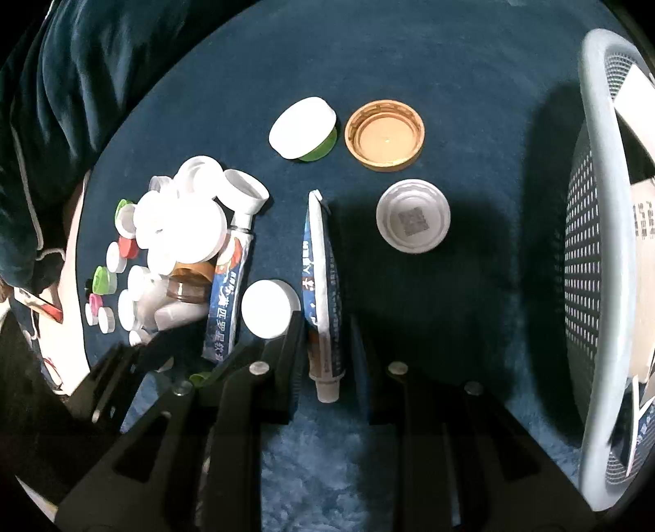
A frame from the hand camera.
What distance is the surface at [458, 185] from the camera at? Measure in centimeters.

11.3

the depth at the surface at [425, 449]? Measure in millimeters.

47

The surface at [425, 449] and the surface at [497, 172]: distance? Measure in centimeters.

13.1

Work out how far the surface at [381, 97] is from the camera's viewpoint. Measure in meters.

0.129

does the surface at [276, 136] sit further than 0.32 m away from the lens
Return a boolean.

False

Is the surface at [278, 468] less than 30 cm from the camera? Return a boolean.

True

